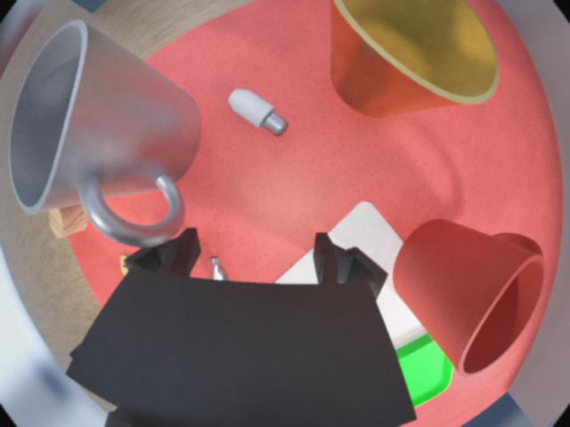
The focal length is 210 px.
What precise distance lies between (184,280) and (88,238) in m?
0.183

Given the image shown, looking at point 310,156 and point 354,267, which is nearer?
point 354,267

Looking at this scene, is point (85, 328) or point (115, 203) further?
point (85, 328)

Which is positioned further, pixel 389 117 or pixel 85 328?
pixel 85 328

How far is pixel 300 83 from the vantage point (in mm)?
129

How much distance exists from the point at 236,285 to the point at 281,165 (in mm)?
87

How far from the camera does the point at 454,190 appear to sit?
138mm

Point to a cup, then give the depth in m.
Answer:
[414,48], 0.095 m

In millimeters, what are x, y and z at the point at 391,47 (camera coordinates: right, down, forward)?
(78, -122, 109)

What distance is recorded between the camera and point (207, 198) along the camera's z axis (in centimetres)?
14.5

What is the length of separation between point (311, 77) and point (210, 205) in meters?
0.116

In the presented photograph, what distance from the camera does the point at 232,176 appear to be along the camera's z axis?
142 millimetres

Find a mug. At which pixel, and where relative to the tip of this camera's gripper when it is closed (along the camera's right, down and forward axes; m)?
(101, 134), offset (-0.045, -0.048, -0.090)

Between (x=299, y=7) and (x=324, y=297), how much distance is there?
204 millimetres

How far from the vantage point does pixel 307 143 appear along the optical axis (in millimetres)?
136

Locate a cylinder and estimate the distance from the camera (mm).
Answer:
(68, 220), 125 mm

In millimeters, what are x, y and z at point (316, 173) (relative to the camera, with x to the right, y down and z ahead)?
(21, -27, 140)

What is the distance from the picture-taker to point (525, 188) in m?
0.132

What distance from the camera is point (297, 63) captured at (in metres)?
0.126

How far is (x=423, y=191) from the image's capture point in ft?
0.456

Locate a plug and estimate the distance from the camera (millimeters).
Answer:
(257, 111), 118 millimeters
